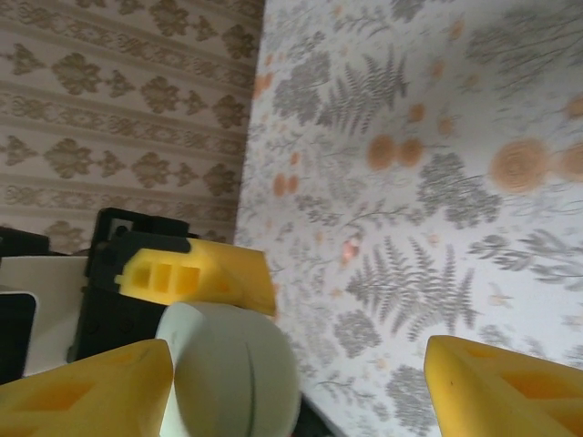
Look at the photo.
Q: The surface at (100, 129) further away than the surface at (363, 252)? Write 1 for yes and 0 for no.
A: 1
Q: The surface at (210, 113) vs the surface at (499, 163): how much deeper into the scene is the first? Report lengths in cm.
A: around 43.7 cm
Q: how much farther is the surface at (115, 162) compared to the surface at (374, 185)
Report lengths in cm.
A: around 24.6 cm
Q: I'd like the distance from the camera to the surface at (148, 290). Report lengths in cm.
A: around 13.6 cm
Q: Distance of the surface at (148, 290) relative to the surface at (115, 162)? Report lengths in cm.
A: around 58.5 cm
